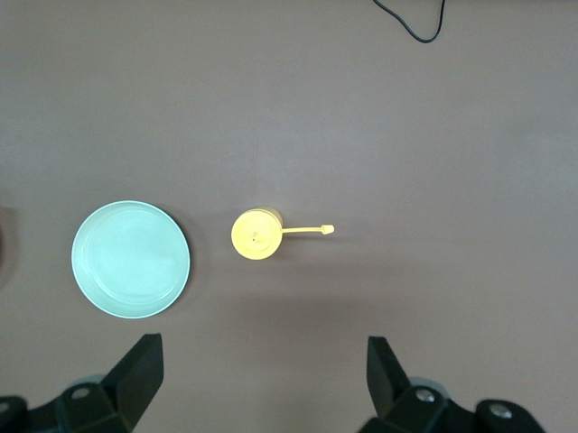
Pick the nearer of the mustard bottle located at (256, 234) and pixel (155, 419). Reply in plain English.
Of the mustard bottle located at (256, 234) and pixel (155, 419), the lower depth value goes to the mustard bottle located at (256, 234).
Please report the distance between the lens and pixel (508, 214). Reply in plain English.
Along the camera's viewing axis, pixel (508, 214) is 590 mm out.
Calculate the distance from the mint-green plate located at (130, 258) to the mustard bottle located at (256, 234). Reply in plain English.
Measured in 3D, the distance from the mint-green plate located at (130, 258) to the mustard bottle located at (256, 234) is 292 mm.
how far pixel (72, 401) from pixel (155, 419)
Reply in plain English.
As the crow flies, pixel (72, 401) to pixel (155, 419) is 632 mm.
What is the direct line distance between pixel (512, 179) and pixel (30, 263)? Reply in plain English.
The distance separating pixel (512, 179) and pixel (30, 263) is roughly 845 mm.
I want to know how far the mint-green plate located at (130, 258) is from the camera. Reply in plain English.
The camera depth at the mint-green plate located at (130, 258) is 597 mm.
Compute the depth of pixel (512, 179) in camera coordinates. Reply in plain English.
Looking through the camera, pixel (512, 179) is about 586 mm away.
